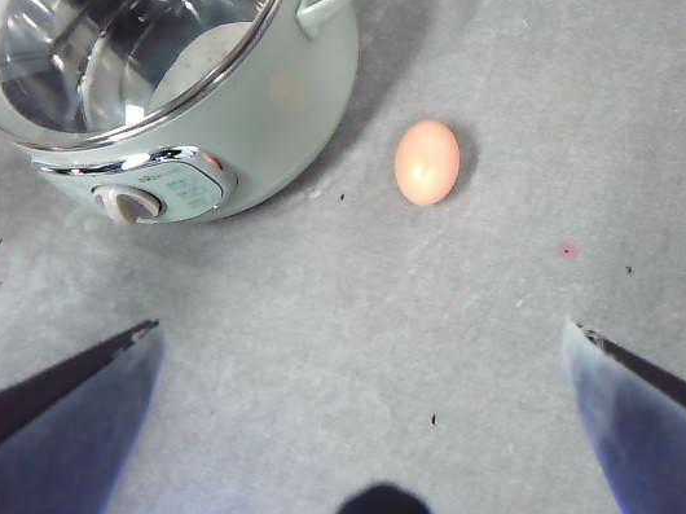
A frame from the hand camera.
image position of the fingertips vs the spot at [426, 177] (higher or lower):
lower
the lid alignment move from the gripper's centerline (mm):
210 left / 26 up
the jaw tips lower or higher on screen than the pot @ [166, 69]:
lower
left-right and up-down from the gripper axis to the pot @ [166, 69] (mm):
163 left / 19 up
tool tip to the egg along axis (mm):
246
